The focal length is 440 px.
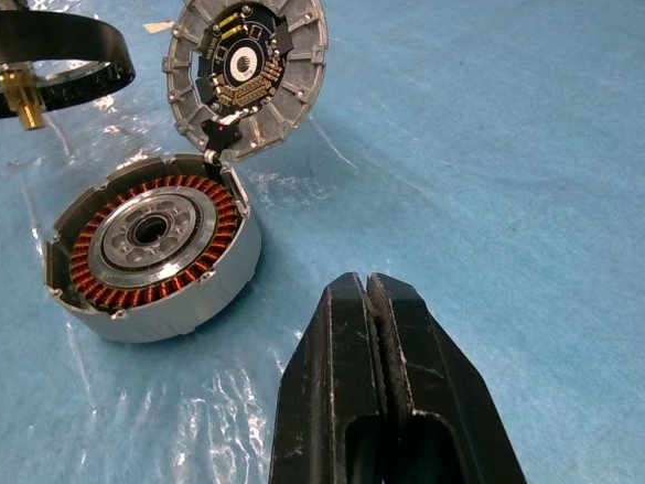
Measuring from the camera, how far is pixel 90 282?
185mm

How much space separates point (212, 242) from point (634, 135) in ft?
0.708

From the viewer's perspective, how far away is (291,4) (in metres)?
0.193

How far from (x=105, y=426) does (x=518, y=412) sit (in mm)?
157

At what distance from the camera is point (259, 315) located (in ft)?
0.629

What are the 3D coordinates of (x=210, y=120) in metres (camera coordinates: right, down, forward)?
(-0.054, -0.058, 0.211)

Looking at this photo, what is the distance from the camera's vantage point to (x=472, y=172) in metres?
0.226

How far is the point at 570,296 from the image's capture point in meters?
0.176

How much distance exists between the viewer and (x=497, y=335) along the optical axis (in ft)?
0.559

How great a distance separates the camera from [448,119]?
0.255 metres

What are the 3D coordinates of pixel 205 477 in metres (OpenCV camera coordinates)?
(-0.042, 0.085, 0.154)

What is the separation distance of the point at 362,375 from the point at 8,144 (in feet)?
1.145

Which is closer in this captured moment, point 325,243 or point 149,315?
point 149,315

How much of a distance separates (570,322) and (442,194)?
0.270 feet

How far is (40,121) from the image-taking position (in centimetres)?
16.0

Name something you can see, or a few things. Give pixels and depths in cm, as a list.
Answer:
- housing [153, 257]: 18.3 cm

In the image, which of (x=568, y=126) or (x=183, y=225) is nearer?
(x=183, y=225)

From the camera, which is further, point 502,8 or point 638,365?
point 502,8
